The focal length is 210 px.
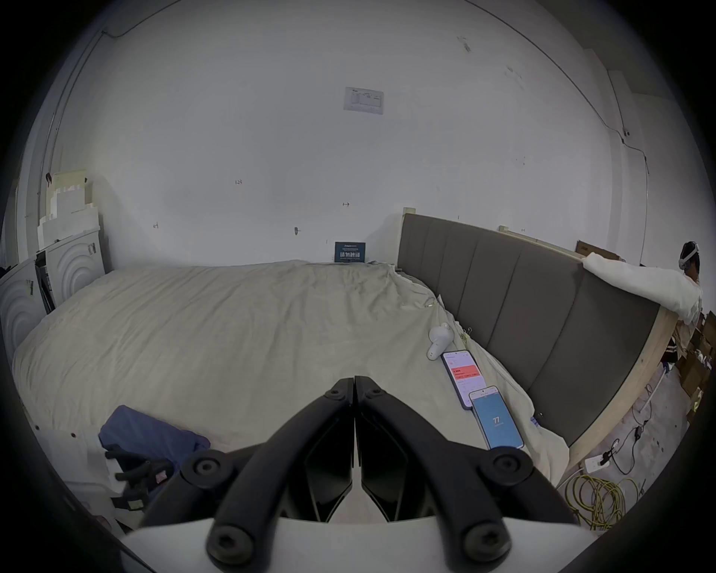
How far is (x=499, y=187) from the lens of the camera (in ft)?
3.96

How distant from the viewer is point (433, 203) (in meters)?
1.19

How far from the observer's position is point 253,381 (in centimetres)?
37.0

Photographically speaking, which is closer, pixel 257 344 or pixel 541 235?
pixel 257 344

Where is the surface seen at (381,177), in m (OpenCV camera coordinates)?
(0.128, -0.614, 1.087)

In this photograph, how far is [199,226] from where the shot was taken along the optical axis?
988 mm

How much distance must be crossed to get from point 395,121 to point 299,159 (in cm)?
59.1

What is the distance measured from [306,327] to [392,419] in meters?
0.53

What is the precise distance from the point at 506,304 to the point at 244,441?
584mm

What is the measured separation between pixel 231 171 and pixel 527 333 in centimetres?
140.4

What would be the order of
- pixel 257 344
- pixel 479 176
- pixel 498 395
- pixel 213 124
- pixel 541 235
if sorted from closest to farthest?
pixel 498 395 < pixel 257 344 < pixel 213 124 < pixel 479 176 < pixel 541 235

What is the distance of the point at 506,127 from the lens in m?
1.02

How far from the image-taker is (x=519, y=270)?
1.228 feet

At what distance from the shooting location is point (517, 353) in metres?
0.36

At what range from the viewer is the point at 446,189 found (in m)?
1.17

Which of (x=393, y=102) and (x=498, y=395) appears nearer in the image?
(x=498, y=395)

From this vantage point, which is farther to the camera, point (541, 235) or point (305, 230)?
point (541, 235)

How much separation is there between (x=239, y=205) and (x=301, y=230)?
1.284 ft

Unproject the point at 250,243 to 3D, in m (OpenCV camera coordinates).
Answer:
(-0.618, -0.247, 1.092)

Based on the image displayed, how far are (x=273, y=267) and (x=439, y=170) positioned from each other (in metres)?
1.12

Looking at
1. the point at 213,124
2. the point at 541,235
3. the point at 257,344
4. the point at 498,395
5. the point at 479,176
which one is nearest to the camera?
the point at 498,395

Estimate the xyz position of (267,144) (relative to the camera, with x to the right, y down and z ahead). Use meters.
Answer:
(-0.491, -0.767, 0.905)

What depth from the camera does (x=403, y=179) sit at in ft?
3.63
